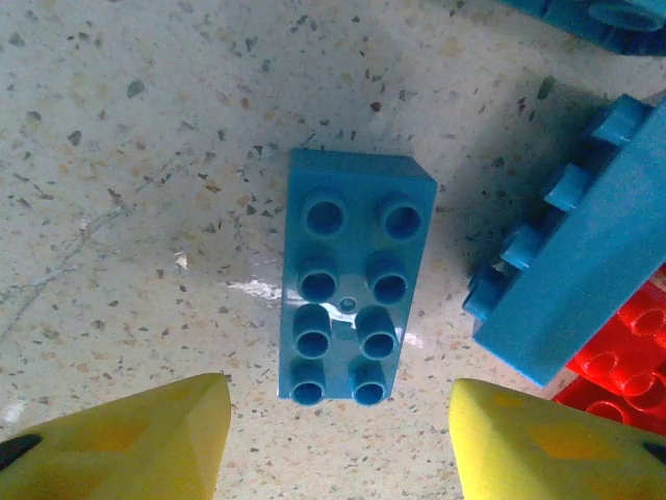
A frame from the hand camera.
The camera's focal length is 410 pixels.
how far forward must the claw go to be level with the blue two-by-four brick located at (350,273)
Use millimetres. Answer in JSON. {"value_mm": 12}
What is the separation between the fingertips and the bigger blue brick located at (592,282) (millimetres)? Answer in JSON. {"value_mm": 60}
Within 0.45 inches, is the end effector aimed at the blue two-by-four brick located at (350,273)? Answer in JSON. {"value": false}
